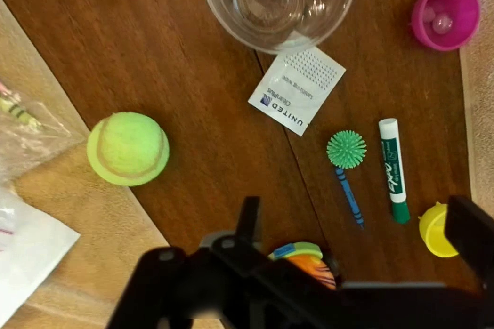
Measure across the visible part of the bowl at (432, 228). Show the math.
Real size ≈ 6.0 cm
Edges: (430, 207), (442, 257)
Size in pixels = √((442 - 430)² + (257 - 207)²) = 51 px
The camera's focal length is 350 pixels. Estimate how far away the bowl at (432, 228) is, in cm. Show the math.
Depth = focal length × real size / size in pixels = 350 × 6.0 / 51 = 41.2 cm
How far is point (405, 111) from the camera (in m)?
0.366
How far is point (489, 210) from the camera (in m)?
0.418
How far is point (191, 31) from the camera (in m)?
0.311
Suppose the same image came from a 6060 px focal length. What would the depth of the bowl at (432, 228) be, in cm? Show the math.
Depth = focal length × real size / size in pixels = 6060 × 6.0 / 51 = 712.9 cm
